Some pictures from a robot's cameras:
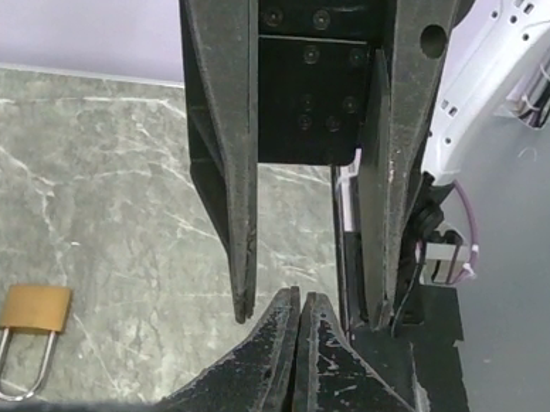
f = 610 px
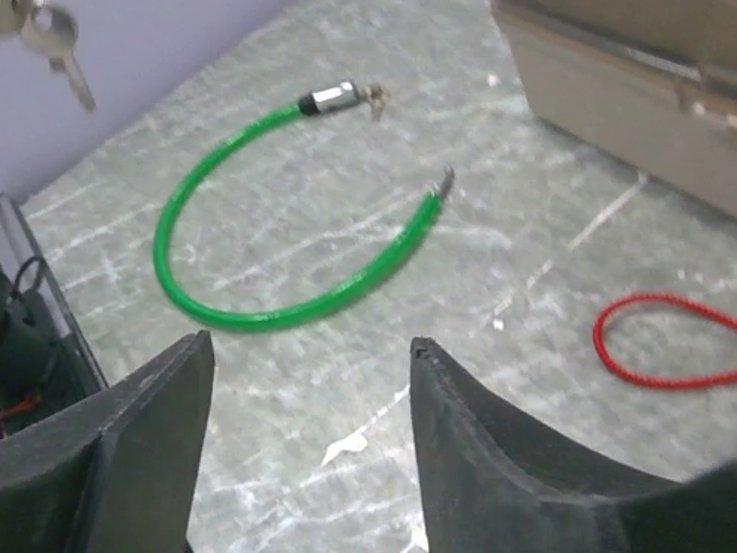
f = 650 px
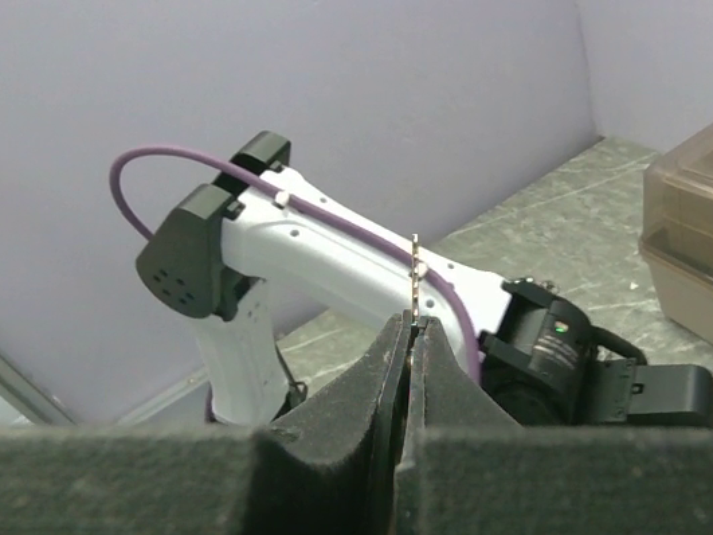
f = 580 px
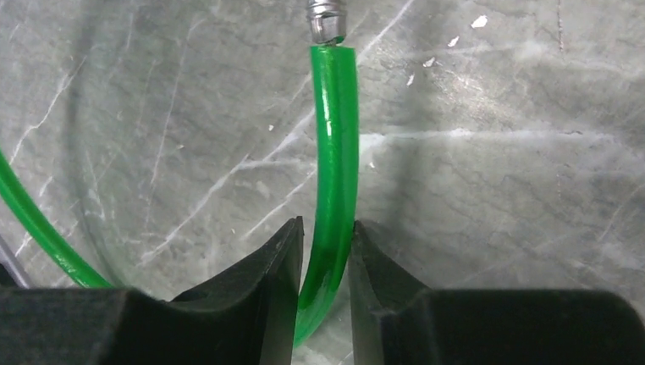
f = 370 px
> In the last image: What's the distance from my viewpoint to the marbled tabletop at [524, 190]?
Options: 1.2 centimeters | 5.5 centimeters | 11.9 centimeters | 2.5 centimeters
11.9 centimeters
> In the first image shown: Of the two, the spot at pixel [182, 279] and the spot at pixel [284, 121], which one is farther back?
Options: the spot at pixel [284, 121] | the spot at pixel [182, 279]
the spot at pixel [182, 279]
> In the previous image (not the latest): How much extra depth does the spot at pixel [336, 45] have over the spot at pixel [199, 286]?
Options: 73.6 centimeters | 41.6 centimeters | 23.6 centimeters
41.6 centimeters
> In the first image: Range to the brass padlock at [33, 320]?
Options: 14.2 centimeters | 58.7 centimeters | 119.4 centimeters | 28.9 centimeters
58.7 centimeters
